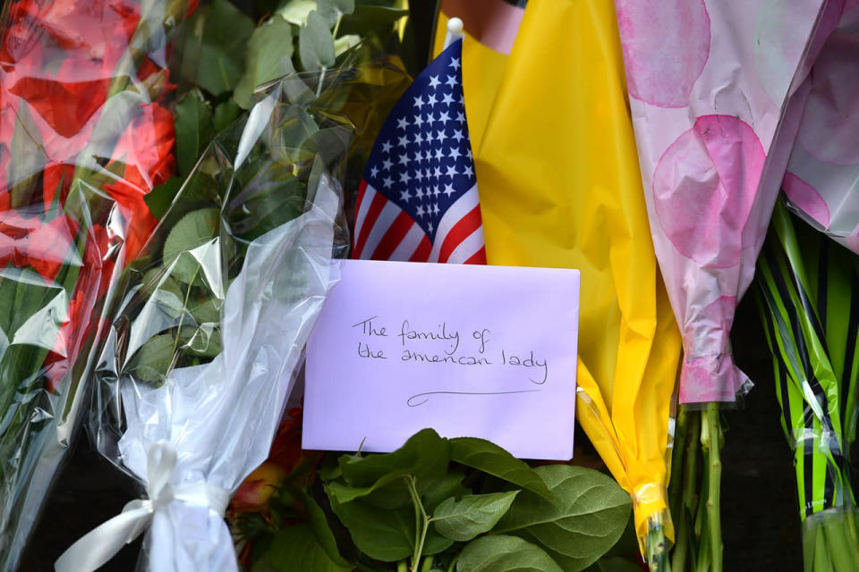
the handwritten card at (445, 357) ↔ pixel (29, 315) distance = 245 mm
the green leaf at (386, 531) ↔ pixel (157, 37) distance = 362 mm
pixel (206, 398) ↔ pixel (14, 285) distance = 134 mm
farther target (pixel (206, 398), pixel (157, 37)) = pixel (157, 37)
